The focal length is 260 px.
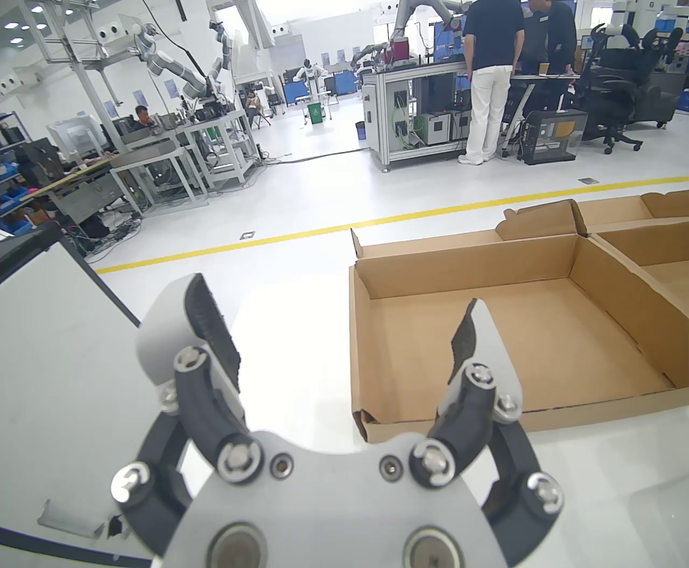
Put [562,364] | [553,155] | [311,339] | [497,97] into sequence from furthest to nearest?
[553,155] → [497,97] → [311,339] → [562,364]

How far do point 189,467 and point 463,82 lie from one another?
4.15 metres

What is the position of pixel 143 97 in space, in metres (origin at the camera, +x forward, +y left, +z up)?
(3.940, 3.156, 3.114)

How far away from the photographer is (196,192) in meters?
3.68

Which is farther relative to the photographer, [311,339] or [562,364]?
[311,339]

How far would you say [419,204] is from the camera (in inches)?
89.59

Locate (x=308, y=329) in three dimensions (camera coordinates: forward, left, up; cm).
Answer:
(38.2, 4.1, -6.3)

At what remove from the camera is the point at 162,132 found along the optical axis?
3420 mm

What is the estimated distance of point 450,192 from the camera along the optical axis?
7.709 ft

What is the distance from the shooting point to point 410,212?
7.191 ft

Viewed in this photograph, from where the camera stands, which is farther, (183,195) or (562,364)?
(183,195)

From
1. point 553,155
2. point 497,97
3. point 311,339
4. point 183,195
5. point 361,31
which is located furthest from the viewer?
point 361,31

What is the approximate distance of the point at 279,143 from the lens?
4.83 metres

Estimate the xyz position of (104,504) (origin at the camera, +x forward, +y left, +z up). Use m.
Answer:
(0.314, 0.316, -0.297)

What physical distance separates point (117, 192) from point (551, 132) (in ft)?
16.74

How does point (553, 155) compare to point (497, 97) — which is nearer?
point (497, 97)

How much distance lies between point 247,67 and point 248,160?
2397 mm

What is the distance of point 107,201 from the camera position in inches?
121.01

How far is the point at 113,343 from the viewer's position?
448mm

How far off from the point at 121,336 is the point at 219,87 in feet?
14.95

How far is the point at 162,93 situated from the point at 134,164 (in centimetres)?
203.3

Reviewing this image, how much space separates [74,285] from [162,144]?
12.246 ft

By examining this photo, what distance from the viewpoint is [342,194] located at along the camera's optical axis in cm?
270.9
